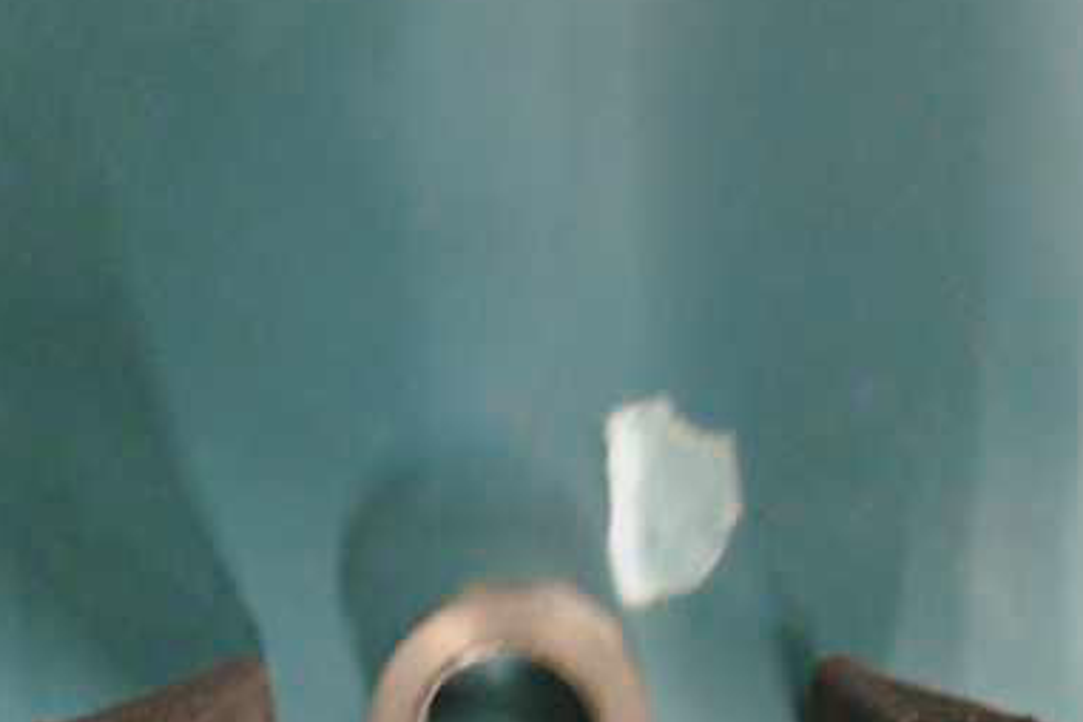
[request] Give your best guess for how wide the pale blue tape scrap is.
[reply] 12 millimetres
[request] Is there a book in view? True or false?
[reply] False
